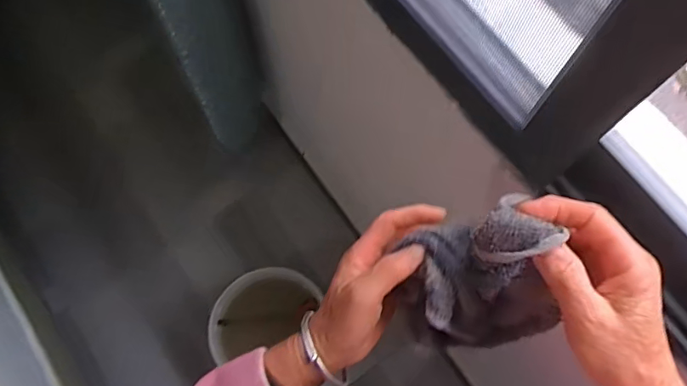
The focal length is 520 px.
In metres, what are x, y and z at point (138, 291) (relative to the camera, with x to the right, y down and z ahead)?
(-0.616, 0.295, 1.552)

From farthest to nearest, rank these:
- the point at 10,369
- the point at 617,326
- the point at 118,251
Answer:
the point at 118,251
the point at 10,369
the point at 617,326

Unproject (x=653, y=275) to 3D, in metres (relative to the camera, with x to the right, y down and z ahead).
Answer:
(0.177, 0.047, 0.296)

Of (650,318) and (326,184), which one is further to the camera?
(326,184)

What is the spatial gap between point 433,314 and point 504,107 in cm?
22.7

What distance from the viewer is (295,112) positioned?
1483 mm

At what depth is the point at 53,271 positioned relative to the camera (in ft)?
4.929

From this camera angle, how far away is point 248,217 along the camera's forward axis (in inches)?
63.60

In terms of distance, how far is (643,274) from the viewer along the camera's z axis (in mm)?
297

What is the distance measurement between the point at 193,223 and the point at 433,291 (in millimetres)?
1319

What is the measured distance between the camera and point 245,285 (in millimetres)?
1229

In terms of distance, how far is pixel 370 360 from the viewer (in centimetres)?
140.0

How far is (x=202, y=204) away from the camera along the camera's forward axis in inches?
61.14

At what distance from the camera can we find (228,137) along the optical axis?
4.597 ft

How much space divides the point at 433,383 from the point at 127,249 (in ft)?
3.255

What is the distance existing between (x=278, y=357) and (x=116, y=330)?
4.433 feet

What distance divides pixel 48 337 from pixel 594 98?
161.6 cm

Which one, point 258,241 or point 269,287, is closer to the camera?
point 269,287

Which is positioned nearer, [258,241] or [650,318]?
[650,318]

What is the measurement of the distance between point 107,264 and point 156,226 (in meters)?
0.182

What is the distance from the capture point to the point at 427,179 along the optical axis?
1.663 m

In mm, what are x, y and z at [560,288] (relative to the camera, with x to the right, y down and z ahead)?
(126, 56, 301)

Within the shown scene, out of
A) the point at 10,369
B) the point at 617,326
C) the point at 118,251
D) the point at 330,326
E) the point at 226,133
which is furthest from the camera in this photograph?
the point at 118,251
